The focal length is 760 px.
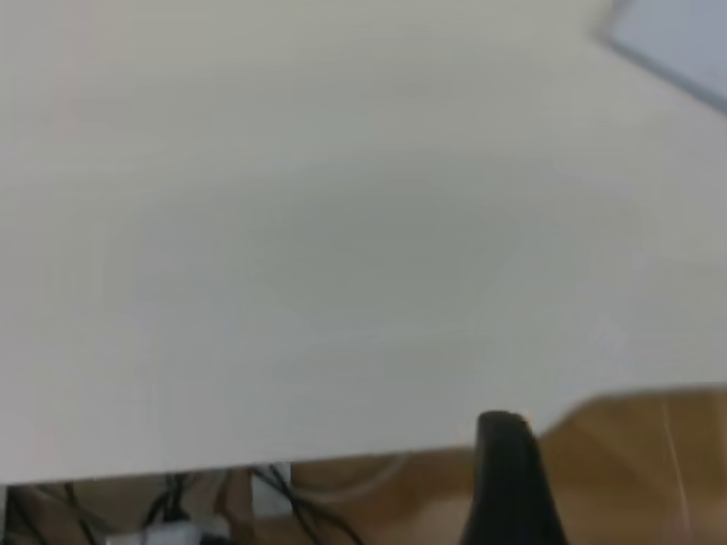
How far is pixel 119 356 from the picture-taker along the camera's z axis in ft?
1.52

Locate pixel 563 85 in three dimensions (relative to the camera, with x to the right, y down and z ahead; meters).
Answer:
(0.130, -0.122, 0.502)

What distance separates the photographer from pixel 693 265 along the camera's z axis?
463 millimetres

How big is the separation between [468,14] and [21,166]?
1.014 feet

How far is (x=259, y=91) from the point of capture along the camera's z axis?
0.51 m

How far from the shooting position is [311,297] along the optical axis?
1.536 feet

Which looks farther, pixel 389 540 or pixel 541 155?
pixel 389 540

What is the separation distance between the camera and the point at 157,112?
1.672 feet

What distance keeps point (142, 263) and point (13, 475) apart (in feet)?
0.47

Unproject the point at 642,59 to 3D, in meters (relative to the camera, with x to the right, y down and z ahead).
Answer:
(0.182, -0.139, 0.502)

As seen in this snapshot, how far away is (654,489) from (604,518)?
0.322 feet

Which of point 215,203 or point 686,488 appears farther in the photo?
point 686,488

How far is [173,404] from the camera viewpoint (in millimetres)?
452

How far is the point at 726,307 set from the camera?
0.46 m

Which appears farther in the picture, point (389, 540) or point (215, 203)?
point (389, 540)

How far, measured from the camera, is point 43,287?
47.8 centimetres

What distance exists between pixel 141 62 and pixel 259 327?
201mm

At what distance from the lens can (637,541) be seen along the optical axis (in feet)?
4.09

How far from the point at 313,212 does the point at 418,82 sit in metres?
0.11

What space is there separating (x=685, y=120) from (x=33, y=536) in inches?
44.57

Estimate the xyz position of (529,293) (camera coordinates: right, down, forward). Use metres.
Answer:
(0.101, 0.013, 0.463)
